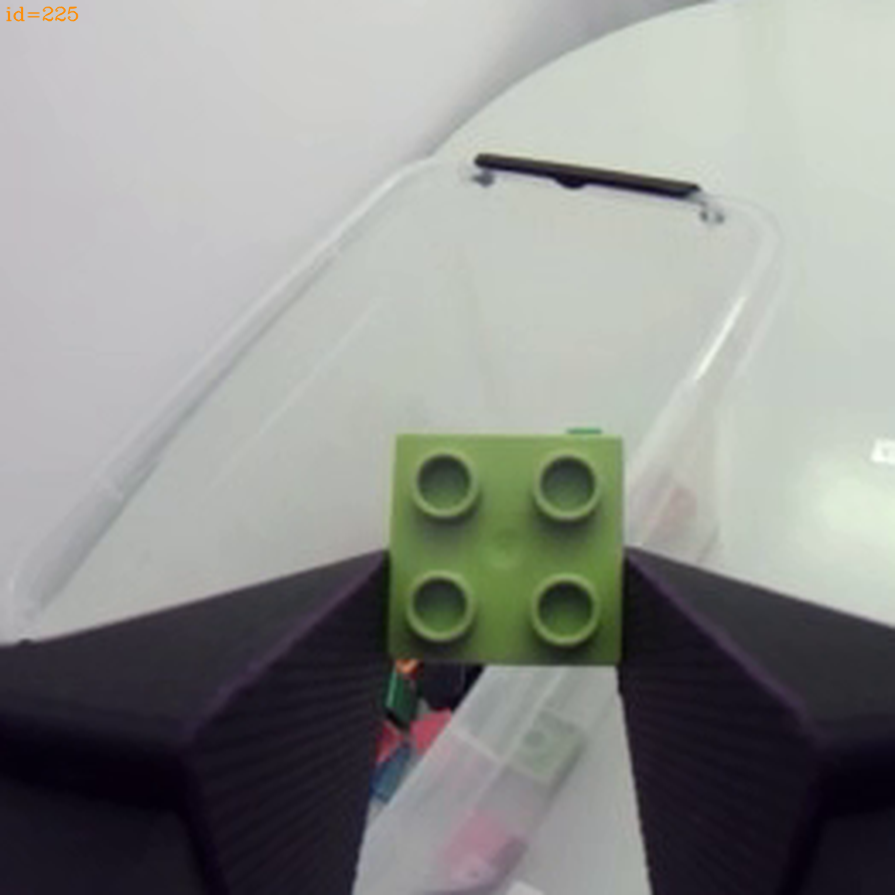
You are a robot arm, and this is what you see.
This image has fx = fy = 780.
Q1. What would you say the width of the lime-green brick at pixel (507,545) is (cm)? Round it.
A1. 3 cm

